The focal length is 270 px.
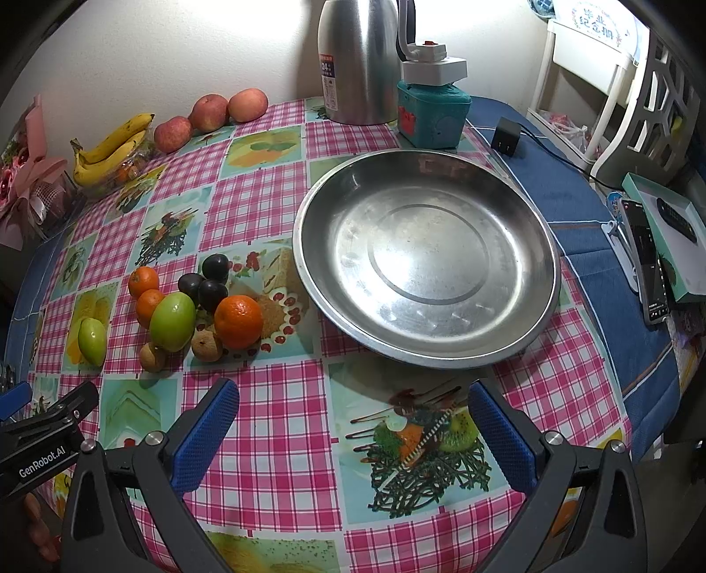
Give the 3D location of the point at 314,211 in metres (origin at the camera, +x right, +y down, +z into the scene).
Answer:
(-0.032, -0.079, 0.222)

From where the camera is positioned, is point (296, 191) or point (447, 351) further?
point (296, 191)

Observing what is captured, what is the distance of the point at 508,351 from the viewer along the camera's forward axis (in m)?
0.15

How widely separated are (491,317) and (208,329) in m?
0.23

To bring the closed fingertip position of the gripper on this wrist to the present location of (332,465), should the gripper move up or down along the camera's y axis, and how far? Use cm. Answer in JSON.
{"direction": "down", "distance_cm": 6.4}

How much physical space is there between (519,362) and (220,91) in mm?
611

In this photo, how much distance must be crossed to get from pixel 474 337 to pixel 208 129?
523 mm

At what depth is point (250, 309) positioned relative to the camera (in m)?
0.18

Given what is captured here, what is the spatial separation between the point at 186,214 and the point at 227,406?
27.9 centimetres

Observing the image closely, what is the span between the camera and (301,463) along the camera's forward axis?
0.15m

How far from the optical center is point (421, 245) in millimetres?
232

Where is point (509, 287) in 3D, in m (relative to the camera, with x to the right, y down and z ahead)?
(0.137, -0.014, 0.207)

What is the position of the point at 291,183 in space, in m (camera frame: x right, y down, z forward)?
(-0.067, -0.135, 0.279)

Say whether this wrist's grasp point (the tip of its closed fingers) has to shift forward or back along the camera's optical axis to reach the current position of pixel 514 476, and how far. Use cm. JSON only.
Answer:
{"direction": "back", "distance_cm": 6.9}

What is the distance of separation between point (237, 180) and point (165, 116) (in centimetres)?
33.5

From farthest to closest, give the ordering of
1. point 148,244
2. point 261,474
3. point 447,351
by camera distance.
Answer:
point 148,244, point 447,351, point 261,474

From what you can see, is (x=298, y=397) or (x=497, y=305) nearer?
(x=298, y=397)

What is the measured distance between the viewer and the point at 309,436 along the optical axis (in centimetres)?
15.8

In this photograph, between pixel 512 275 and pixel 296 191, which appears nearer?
pixel 512 275

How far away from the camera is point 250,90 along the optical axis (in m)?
0.33

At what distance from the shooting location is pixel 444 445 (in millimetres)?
147

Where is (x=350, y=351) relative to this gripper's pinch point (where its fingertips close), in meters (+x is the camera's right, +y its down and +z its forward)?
(-0.002, -0.001, 0.064)

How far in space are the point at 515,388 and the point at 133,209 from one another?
1.674ft

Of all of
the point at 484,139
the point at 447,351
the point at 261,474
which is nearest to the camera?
the point at 261,474

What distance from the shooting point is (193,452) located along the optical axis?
6.3cm

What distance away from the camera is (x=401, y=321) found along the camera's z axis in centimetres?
20.0

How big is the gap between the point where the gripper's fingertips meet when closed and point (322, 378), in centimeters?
6.0
